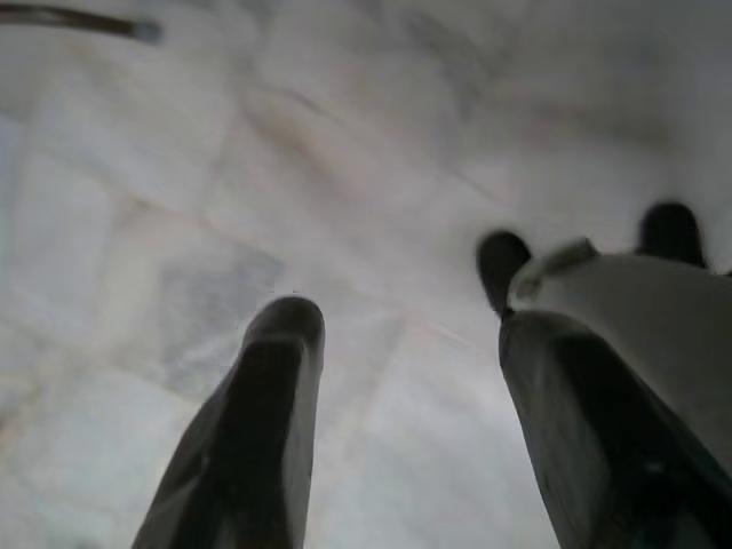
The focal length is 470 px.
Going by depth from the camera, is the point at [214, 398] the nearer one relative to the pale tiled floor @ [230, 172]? yes
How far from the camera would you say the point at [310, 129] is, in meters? 0.612 meters
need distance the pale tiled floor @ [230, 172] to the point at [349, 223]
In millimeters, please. 180 millimeters
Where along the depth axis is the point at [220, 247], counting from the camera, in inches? 25.5 inches
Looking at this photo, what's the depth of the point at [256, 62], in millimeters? 609 millimeters
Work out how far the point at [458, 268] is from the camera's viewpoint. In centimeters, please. 61.5 centimeters
